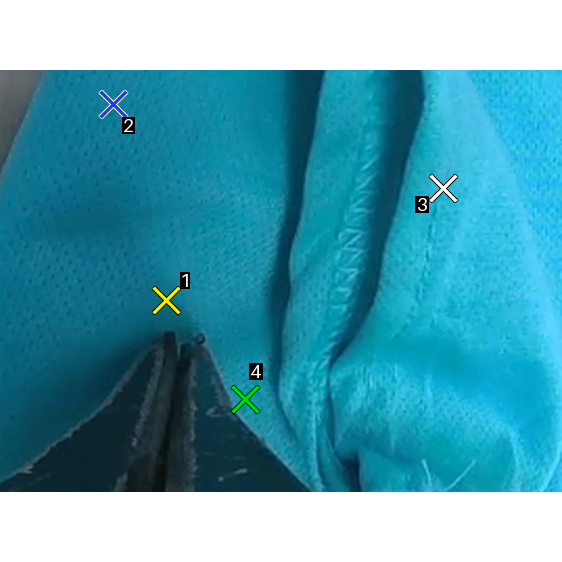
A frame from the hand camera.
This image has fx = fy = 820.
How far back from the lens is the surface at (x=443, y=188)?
roughly 0.168 m
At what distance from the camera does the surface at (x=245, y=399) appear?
roughly 0.162 m
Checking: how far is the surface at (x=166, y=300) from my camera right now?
roughly 0.147 m
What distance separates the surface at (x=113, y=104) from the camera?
roughly 0.132 m
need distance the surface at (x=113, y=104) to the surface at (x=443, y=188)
roughly 0.071 m
